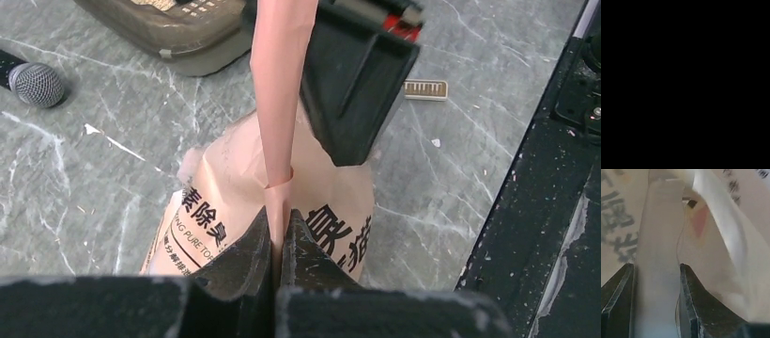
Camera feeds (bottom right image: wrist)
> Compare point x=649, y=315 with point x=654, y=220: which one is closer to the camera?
point x=649, y=315
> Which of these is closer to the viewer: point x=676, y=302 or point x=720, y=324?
point x=720, y=324
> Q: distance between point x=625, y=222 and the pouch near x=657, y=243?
roughly 2.3cm
